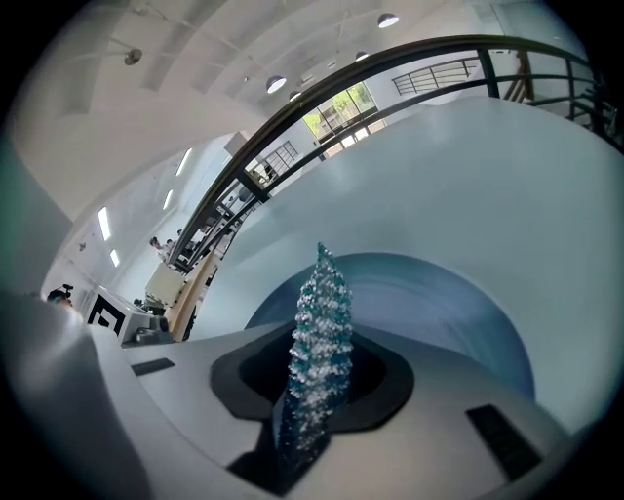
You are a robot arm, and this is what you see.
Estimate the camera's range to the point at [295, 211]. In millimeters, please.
Roughly 390 mm.
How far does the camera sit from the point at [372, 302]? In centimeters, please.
About 11.8 cm.
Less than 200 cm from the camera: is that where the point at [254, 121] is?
no
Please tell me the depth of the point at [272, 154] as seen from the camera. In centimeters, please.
465.8 cm.
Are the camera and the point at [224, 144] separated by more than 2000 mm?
yes
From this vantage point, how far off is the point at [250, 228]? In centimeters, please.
Maybe 57.6 cm.
